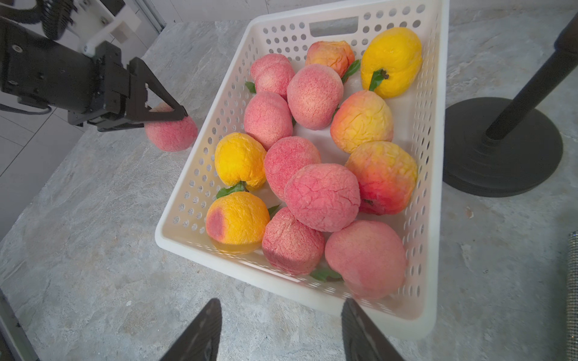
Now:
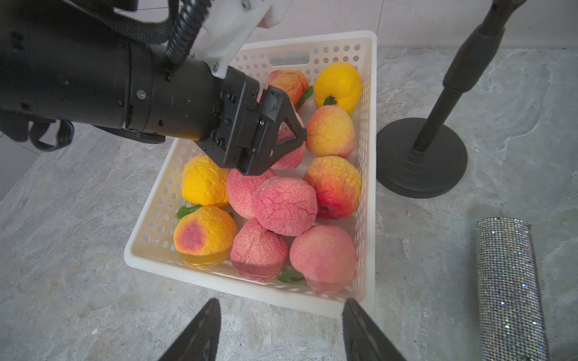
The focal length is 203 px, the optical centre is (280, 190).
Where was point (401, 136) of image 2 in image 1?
[468, 120]
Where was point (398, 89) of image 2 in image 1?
[465, 62]
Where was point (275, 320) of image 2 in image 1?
[305, 317]
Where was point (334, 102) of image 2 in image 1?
[386, 77]
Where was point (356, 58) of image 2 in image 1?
[417, 23]
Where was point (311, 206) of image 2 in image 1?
[354, 195]
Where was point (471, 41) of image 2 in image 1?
out of view
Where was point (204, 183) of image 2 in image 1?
[238, 164]
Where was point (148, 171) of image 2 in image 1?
[180, 151]
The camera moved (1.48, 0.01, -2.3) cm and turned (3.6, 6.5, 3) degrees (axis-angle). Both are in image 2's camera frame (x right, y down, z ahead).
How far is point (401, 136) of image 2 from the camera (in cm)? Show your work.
Same point in image 1: (468, 120)
Lens distortion: small
Corrected for the turn = (468, 120) rotated by (-3.6, -6.5, -3) degrees = (423, 131)
Parallax in x = 423 - 401 = 22 px
Pixels from centre = 423 - 280 = 143 px
Depth = (focal length * move right - pixels from centre * move ahead) / parallax = (203 * 1.48 - 143 * (-2.3)) / 22 = (300.44 - (-328.9)) / 22 = 629.34 / 22 = 28.6 cm
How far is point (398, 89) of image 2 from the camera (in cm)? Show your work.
Same point in image 1: (465, 62)
Lens distortion: small, but non-square pixels can throw off triangulation
Estimated depth: about 33.5 cm
